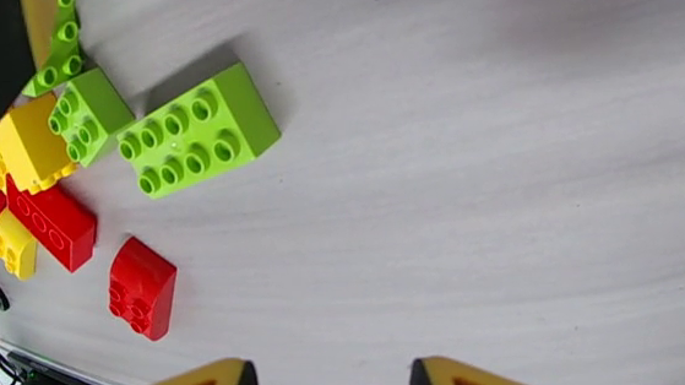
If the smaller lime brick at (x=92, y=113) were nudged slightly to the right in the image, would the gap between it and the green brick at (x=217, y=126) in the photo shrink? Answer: yes
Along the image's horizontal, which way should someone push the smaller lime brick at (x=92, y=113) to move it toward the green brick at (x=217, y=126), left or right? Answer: right
